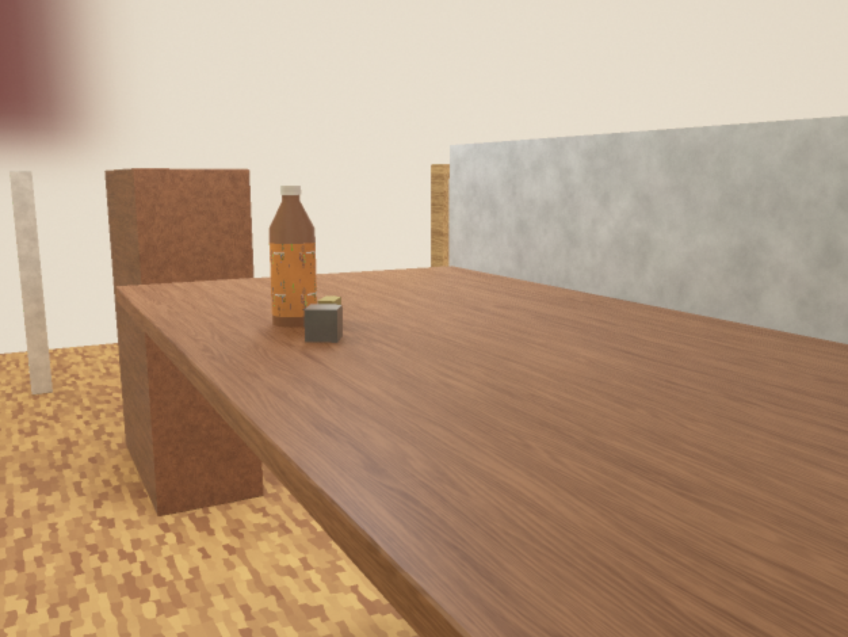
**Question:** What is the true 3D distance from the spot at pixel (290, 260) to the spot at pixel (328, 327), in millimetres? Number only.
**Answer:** 148

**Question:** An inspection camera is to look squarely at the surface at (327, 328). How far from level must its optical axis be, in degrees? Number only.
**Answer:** 0

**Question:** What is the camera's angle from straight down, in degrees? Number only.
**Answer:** 80

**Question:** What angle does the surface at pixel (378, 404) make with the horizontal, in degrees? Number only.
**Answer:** 0

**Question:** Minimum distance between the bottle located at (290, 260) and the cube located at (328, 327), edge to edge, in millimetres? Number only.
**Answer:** 69

